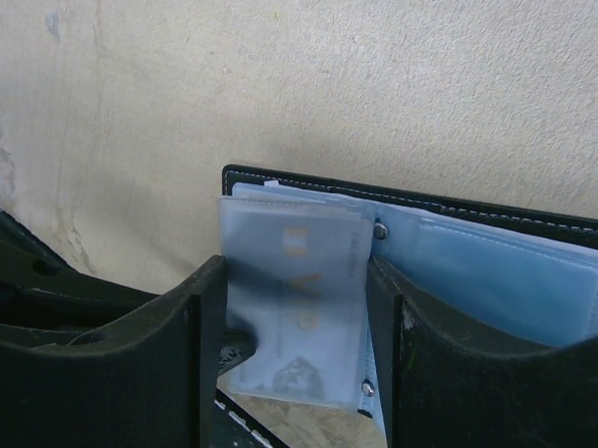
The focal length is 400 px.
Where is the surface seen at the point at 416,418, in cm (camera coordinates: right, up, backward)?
(2.6, -4.2, -8.5)

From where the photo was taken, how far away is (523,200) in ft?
0.39

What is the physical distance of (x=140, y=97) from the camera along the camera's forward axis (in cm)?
21.0

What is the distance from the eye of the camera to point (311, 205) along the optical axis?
142 millimetres

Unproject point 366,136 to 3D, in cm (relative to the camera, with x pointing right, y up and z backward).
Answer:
(2.4, 3.1, -14.2)

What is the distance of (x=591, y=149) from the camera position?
0.344 ft

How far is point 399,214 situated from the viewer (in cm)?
13.4

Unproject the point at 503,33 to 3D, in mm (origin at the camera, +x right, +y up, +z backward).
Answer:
(58, 54, -109)

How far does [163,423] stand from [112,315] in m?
0.08

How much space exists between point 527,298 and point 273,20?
0.13 m

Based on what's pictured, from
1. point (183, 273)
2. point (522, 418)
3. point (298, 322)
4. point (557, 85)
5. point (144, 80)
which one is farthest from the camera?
point (183, 273)

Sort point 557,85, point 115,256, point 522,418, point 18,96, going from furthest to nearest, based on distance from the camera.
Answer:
point 18,96
point 115,256
point 557,85
point 522,418

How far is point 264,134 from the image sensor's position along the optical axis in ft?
0.55

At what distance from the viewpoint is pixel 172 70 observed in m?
0.19

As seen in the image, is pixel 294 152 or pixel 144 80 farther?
pixel 144 80

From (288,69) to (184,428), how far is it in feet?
0.41

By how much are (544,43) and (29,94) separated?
320 millimetres

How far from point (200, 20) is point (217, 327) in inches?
5.24

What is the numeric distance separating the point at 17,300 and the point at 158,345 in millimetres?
89

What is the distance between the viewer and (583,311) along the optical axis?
106mm

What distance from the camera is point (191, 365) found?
0.308ft

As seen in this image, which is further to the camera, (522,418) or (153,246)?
(153,246)

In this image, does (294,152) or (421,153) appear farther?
(294,152)
